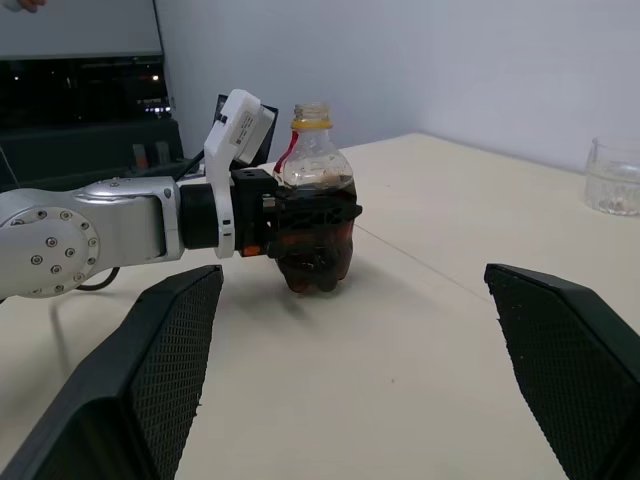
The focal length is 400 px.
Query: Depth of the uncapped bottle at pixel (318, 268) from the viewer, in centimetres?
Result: roughly 31.9 cm
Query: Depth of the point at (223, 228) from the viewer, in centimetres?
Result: roughly 27.1 cm
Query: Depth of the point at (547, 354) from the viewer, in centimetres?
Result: roughly 7.7 cm
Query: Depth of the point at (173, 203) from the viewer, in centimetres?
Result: roughly 26.0 cm
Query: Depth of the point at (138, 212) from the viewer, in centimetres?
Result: roughly 25.2 cm
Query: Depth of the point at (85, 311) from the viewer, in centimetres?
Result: roughly 32.1 cm
